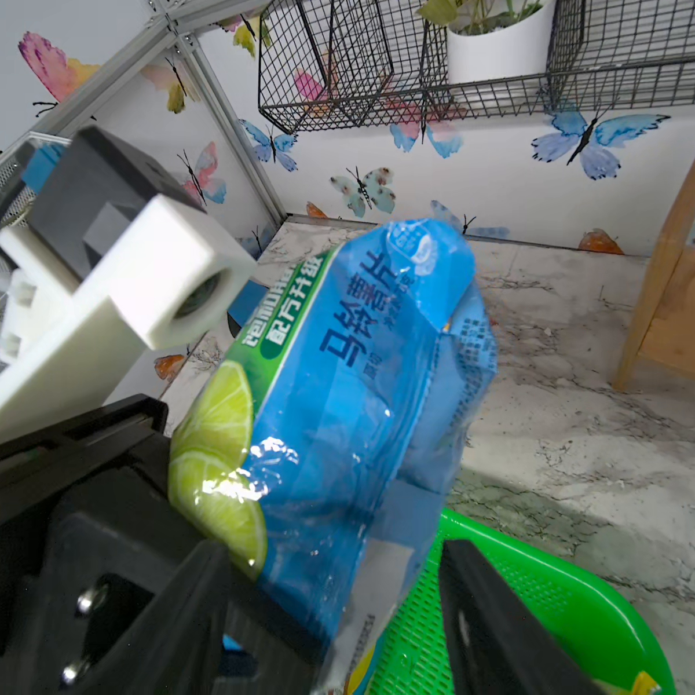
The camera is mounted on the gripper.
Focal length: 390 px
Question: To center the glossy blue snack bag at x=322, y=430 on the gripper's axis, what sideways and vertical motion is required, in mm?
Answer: Left: 1 mm, up: 23 mm.

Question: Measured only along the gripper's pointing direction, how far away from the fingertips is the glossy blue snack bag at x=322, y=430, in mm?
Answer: About 20 mm.

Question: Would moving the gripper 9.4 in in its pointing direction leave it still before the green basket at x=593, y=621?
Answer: No.

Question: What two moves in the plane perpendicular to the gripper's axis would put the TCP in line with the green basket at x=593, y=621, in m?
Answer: Right: 0.216 m, down: 0.238 m.

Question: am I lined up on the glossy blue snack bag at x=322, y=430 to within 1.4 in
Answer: Yes.

